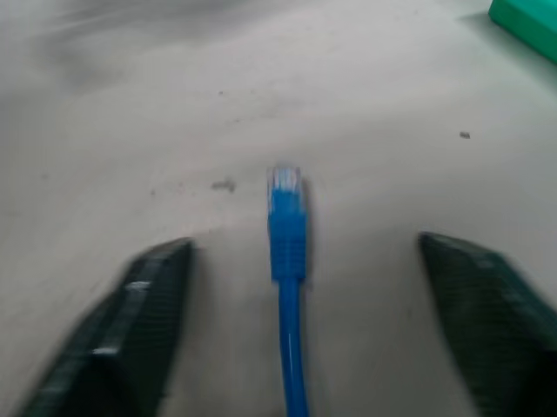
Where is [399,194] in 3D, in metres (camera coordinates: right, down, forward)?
(0.041, -0.005, 0.111)

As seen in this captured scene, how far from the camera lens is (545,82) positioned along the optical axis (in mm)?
141

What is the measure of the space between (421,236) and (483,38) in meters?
0.125

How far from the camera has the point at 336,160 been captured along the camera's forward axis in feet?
0.399

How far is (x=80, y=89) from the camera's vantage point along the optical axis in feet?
0.505

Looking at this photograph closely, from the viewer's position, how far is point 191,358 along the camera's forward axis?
0.086 m

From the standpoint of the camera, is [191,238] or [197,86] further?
[197,86]

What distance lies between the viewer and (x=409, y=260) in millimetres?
98

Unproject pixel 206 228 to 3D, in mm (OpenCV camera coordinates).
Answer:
(-21, 6, 108)

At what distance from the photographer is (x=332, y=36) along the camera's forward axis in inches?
6.72

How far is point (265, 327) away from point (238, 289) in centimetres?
1.3

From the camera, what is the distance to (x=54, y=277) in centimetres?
10.0

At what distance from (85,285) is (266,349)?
2.18 inches

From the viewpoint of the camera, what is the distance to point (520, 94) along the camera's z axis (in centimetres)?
13.7

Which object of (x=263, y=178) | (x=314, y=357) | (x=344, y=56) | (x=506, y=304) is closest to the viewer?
(x=506, y=304)

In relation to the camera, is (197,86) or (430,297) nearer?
(430,297)

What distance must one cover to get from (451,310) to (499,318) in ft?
0.043
